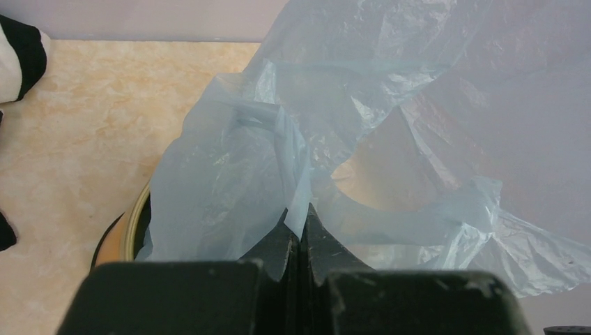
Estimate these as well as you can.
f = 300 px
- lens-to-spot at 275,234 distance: 0.101 metres
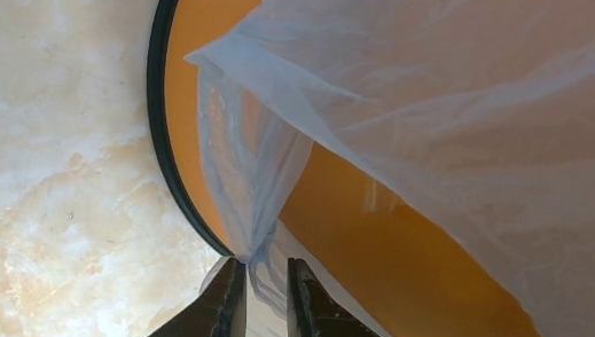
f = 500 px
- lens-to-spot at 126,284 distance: 0.241 metres
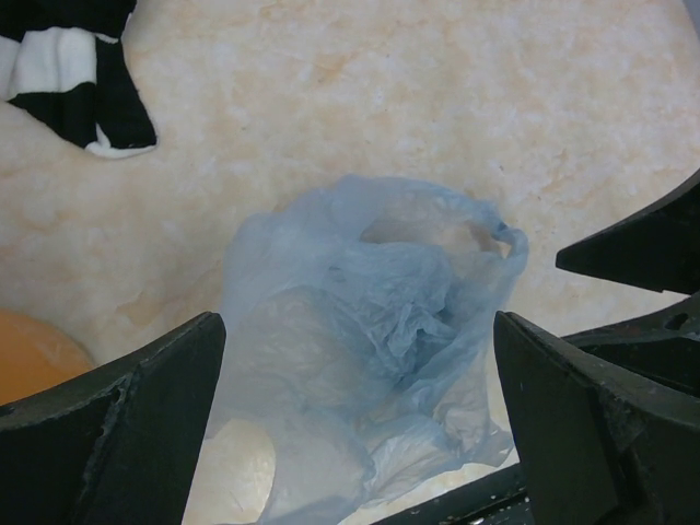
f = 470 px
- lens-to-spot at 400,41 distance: 0.542 metres
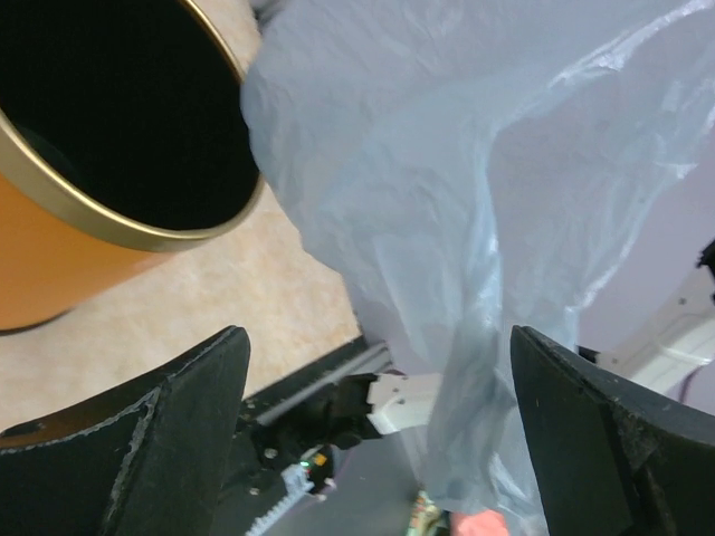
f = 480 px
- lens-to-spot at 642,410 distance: 0.081 metres
